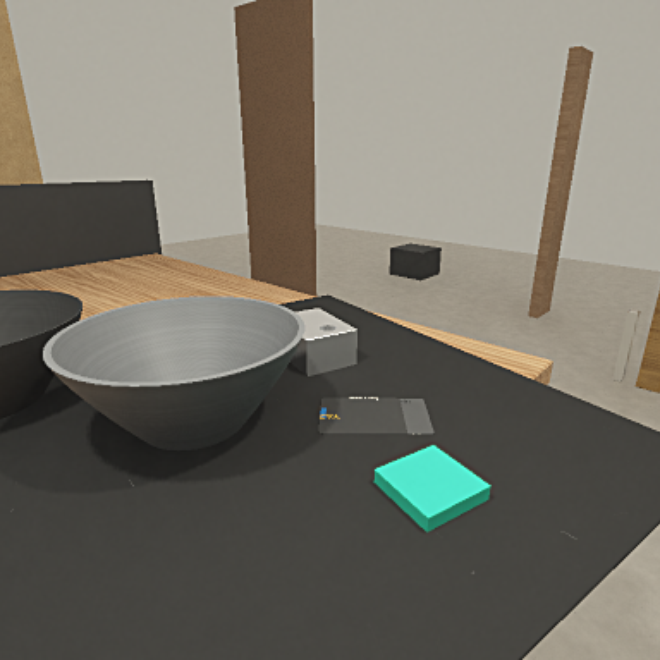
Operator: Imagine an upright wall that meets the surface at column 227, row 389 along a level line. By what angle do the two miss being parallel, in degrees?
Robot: 27
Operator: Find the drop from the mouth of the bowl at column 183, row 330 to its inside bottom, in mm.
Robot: 71
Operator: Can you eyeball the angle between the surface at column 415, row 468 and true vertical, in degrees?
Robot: 90
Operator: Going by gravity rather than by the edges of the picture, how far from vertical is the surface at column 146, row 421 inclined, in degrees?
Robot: 33
